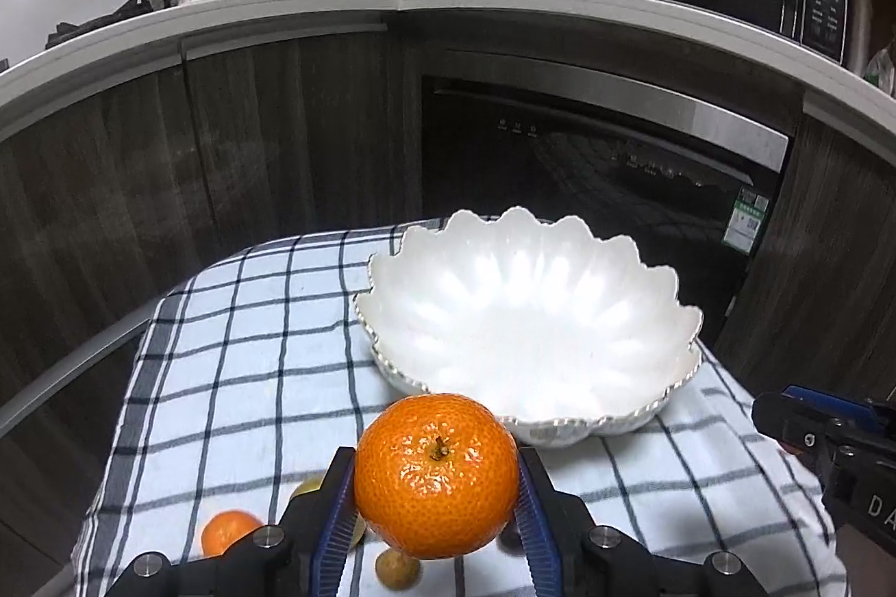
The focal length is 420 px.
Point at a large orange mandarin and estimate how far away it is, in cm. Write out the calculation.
Pixel: (434, 470)
Opposite edges: (354, 480), (517, 472)
Size in the image = √((517 - 354)² + (480 - 472)²) = 163 px
Actual size ≈ 4.0 cm
Depth = focal length · actual size / size in the image = 420 · 4.0 / 163 = 10.3 cm
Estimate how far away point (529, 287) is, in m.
0.428
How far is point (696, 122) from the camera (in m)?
0.395
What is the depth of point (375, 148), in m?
0.703
